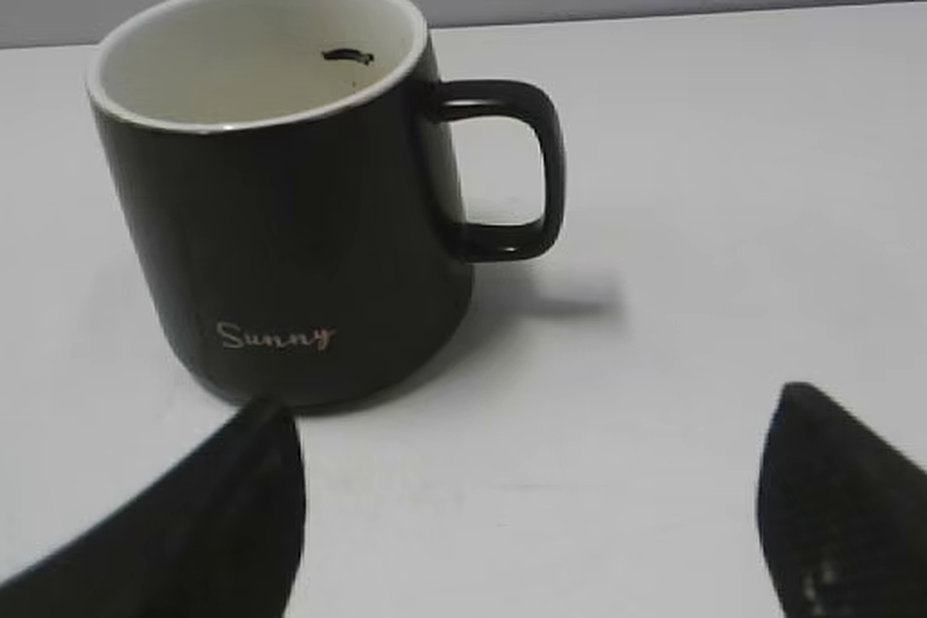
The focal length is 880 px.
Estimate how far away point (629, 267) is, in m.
0.28
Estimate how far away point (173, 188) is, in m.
0.20
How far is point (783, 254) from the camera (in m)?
0.28
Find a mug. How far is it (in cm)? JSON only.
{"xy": [290, 195], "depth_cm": 19.5}
